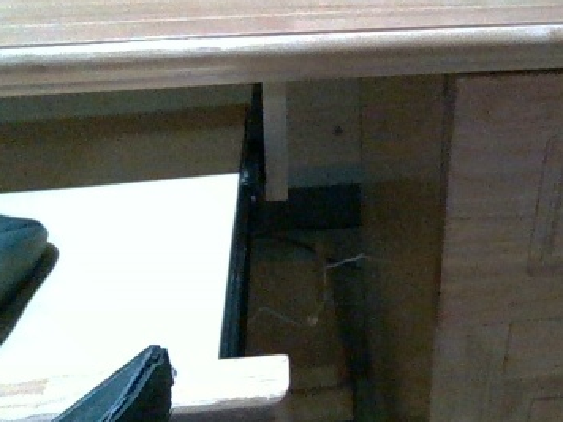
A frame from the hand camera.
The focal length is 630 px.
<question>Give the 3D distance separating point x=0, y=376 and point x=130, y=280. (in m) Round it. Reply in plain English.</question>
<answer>That's roughly 0.07 m.</answer>
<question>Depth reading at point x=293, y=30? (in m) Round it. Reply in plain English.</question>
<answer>I'd estimate 0.35 m.</answer>
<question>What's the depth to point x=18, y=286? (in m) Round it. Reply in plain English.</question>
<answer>I'd estimate 0.28 m.</answer>
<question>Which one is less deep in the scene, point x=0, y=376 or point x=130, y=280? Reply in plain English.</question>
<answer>Point x=0, y=376, it seems.</answer>
